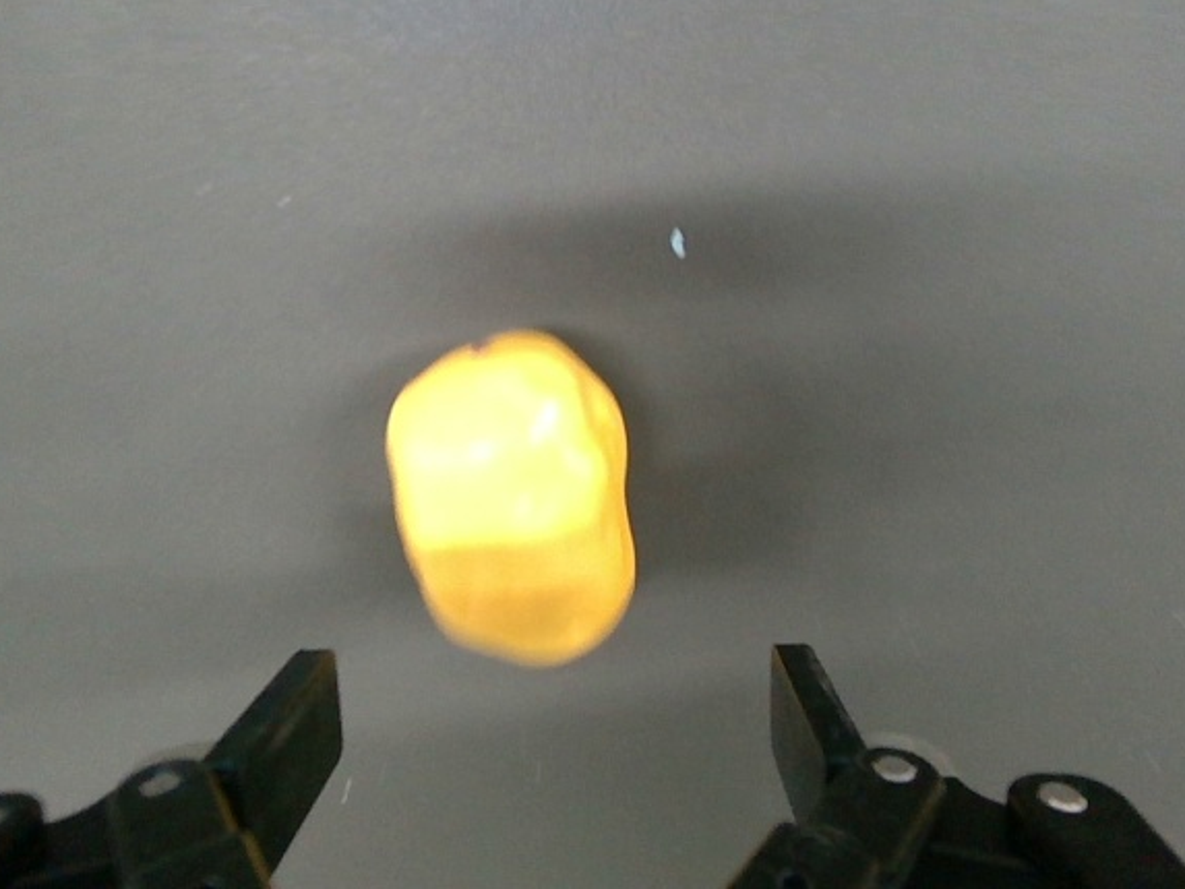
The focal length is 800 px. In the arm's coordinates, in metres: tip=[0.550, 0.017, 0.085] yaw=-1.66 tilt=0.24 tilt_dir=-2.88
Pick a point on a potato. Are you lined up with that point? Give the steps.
Potato: at (509, 497)
Where the gripper would land: (553, 601)
Error right in the image ~ -0.010 m
Error up in the image ~ 0.030 m
Image right, in the arm's axes = (cos(yaw), sin(yaw)) = (cos(-1.66), sin(-1.66)) = (-0.089, -0.996)
Image up, in the arm's axes = (-sin(yaw), cos(yaw)) = (0.996, -0.089)
Move = error right * image right + error up * image up = -0.010 * (-0.089, -0.996) + 0.030 * (0.996, -0.089) = (0.031, 0.007) m
Goal = tip + move = (0.550, 0.017) + (0.031, 0.007) = (0.581, 0.024) m
Length of the move = sqrt(0.031**2 + 0.007**2) = 0.032 m
Lined up (within 0.02 m)? 0.032 >= 0.02, so no
